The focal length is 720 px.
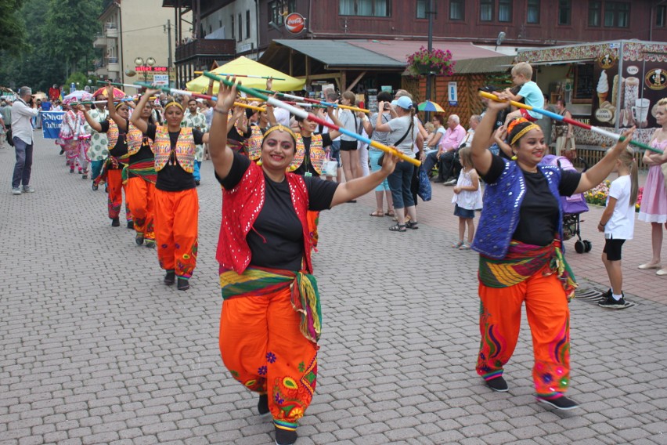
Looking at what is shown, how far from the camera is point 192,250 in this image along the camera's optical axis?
7.56m

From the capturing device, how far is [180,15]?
4903 cm

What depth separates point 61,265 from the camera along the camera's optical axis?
888cm

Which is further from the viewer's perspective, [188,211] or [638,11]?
[638,11]

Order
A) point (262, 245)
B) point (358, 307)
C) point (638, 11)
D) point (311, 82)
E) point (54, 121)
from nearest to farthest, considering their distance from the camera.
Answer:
point (262, 245) → point (358, 307) → point (54, 121) → point (311, 82) → point (638, 11)

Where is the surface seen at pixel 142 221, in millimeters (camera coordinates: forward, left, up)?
(9742, 2577, 16)

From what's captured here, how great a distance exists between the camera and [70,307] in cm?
702

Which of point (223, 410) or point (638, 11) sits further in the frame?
point (638, 11)

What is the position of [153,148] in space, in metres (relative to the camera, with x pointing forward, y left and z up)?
(7.82, 1.95, 0.80)

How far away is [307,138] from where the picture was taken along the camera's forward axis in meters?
8.94

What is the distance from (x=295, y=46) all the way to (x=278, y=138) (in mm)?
22040

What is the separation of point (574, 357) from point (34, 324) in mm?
4635

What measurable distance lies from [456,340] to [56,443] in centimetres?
321

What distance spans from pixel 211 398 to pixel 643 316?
415 cm

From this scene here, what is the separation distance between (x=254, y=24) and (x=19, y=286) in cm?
3321

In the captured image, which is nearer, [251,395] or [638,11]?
[251,395]

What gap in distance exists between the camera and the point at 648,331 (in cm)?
625

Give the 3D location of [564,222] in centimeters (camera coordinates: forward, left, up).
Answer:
(890, -286, 0)

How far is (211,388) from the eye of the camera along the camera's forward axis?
4.99 m

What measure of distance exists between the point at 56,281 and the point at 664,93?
15.6 metres

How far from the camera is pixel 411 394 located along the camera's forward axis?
4855 millimetres

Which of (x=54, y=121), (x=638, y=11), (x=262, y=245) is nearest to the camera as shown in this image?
(x=262, y=245)

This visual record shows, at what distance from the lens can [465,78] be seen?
22281 mm
